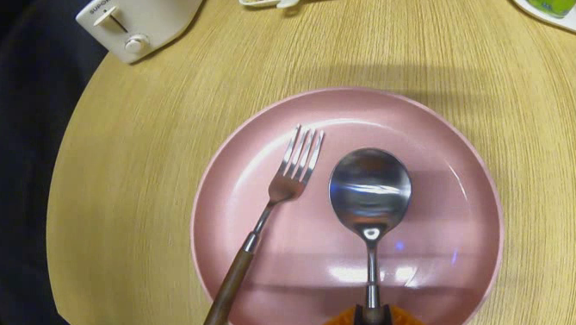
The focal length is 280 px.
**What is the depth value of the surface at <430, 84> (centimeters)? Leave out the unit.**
20.6

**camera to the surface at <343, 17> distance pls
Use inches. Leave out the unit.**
10.5

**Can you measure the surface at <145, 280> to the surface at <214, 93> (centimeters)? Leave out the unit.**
21.7

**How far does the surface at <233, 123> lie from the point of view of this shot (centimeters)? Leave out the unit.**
24.9

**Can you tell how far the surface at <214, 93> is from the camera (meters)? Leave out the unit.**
0.272

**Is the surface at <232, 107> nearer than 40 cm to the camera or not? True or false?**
true

